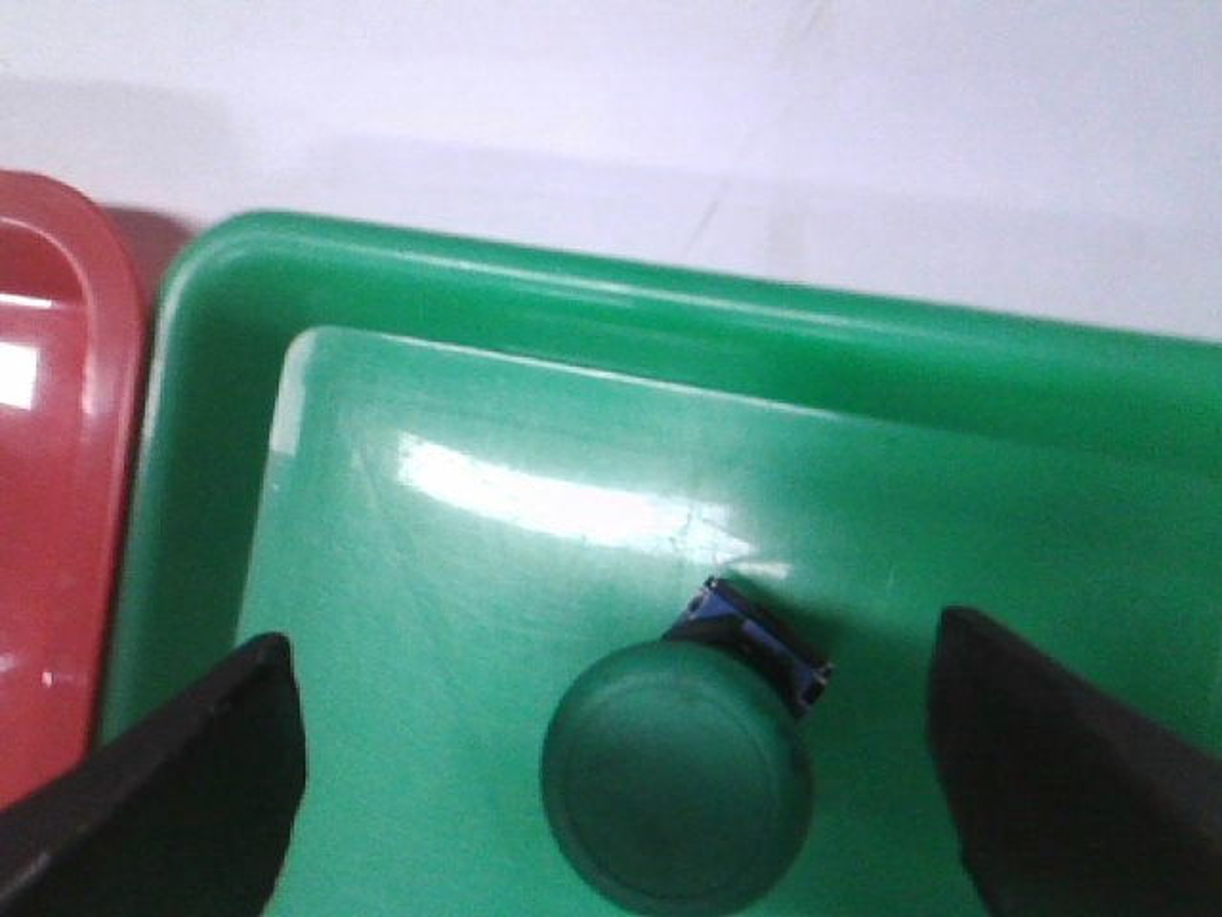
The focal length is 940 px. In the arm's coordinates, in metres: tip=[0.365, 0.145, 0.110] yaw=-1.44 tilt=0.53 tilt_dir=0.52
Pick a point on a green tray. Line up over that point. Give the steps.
Green tray: pixel (881, 459)
Spot straight below the gripper: (651, 679)
Gap right in the image ≈ 0.036 m
Gap up in the image ≈ 0.037 m
Image right, in the arm's axes = (cos(yaw), sin(yaw)) = (cos(-1.44), sin(-1.44)) = (0.130, -0.991)
Image up, in the arm's axes = (-sin(yaw), cos(yaw)) = (0.991, 0.130)
Move = gap right · image right + gap up · image up = 0.036 · (0.130, -0.991) + 0.037 · (0.991, 0.130) = (0.041, -0.031) m
Goal = tip + move = (0.365, 0.145) + (0.041, -0.031) = (0.406, 0.114) m
Distance to move = √(0.041² + (-0.031)²) = 0.051 m
Lined up already (within 0.02 m)? 0.051 ≥ 0.02, so no
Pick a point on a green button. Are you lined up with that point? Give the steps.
Green button: pixel (676, 765)
Spot straight below the gripper: (651, 679)
Gap right in the image ≈ 0.003 m
Gap up in the image ≈ -0.011 m
Image right, in the arm's axes = (cos(yaw), sin(yaw)) = (cos(-1.44), sin(-1.44)) = (0.130, -0.991)
Image up, in the arm's axes = (-sin(yaw), cos(yaw)) = (0.991, 0.130)
Move = gap right · image right + gap up · image up = 0.003 · (0.130, -0.991) + (-0.011) · (0.991, 0.130) = (-0.011, -0.004) m
Goal = tip + move = (0.365, 0.145) + (-0.011, -0.004) = (0.354, 0.141) m
Distance to move = √((-0.011)² + (-0.004)²) = 0.012 m
Lined up (within 0.02 m)? 0.012 < 0.02, so yes
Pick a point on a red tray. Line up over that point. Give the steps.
Red tray: pixel (52, 367)
Spot straight below the gripper: (651, 679)
Gap right in the image ≈ -0.170 m
Gap up in the image ≈ 0.069 m
Image right, in the arm's axes = (cos(yaw), sin(yaw)) = (cos(-1.44), sin(-1.44)) = (0.130, -0.991)
Image up, in the arm's axes = (-sin(yaw), cos(yaw)) = (0.991, 0.130)
Move = gap right · image right + gap up · image up = -0.170 · (0.130, -0.991) + 0.069 · (0.991, 0.130) = (0.046, 0.177) m
Goal = tip + move = (0.365, 0.145) + (0.046, 0.177) = (0.411, 0.322) m
Distance to move = √(0.046² + 0.177²) = 0.183 m
Lined up already (within 0.02 m)? 0.183 ≥ 0.02, so no
